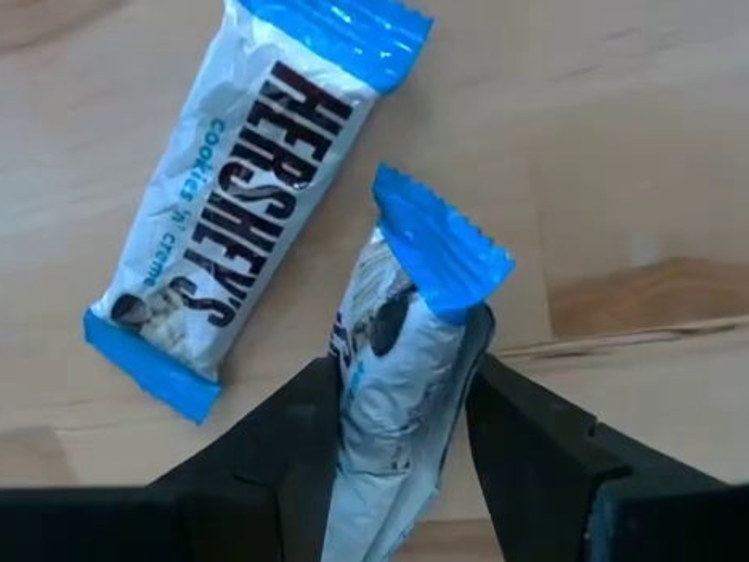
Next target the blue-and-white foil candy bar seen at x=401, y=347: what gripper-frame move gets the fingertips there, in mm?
4 millimetres to the left, 16 millimetres up and 18 millimetres back
